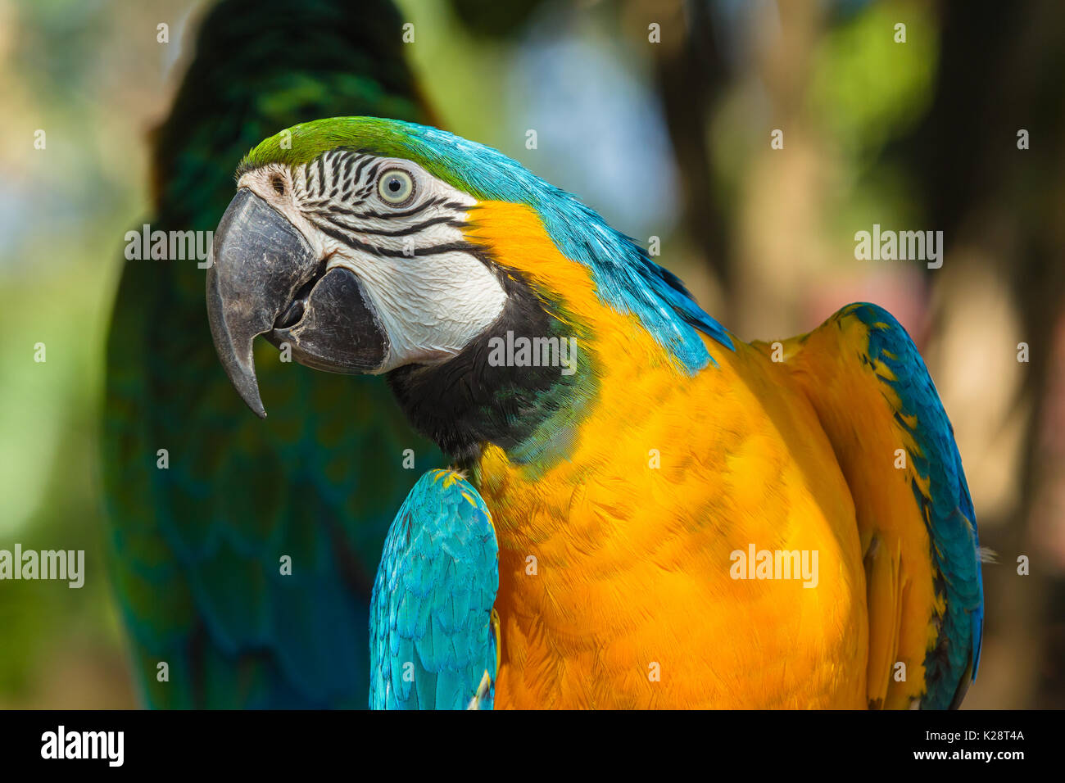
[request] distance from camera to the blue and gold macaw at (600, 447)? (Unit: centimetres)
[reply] 37.1 cm from the camera.
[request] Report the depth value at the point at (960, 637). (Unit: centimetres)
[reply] 44.8 cm, roughly.
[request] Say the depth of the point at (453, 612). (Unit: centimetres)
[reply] The depth is 38.1 cm.
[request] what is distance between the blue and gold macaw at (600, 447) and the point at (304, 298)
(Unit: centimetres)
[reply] I'd say 13.5 cm.
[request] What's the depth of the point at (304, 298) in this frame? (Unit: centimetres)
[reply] About 37.8 cm.
